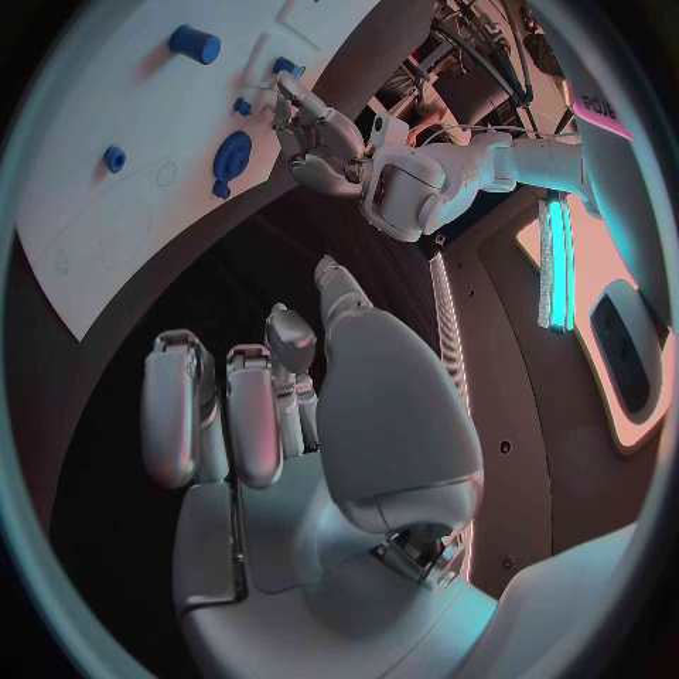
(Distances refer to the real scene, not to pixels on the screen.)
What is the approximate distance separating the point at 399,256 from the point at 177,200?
1926 mm

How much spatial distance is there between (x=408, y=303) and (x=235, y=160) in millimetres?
1592

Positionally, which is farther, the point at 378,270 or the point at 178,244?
the point at 378,270

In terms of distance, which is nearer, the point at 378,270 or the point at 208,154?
the point at 208,154

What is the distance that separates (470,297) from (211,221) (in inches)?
90.00

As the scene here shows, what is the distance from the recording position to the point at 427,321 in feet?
5.90

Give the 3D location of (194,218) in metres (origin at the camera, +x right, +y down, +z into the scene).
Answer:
(-0.202, -0.141, 0.211)

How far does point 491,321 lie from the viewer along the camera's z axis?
1442mm

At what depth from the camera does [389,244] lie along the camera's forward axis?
1.73 meters

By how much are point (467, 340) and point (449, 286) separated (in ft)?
2.54

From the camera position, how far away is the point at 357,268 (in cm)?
118.0

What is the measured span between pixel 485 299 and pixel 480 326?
296mm

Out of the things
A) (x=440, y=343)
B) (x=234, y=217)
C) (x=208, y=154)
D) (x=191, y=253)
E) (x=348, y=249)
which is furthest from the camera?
(x=440, y=343)

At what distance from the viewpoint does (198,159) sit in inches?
5.72

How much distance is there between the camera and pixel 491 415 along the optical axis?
1.10m

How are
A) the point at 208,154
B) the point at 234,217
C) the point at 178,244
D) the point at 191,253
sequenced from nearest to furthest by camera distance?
the point at 208,154 → the point at 178,244 → the point at 191,253 → the point at 234,217

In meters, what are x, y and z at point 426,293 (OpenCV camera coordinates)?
(1.073, -0.430, 2.044)

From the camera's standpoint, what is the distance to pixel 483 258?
73.43 inches

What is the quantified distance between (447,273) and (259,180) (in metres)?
2.58

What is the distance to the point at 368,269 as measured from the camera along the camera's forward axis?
127.8 cm

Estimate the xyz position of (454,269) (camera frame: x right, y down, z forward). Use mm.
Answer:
(1593, -743, 2165)

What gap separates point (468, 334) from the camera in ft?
5.19

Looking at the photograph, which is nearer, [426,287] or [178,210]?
[178,210]
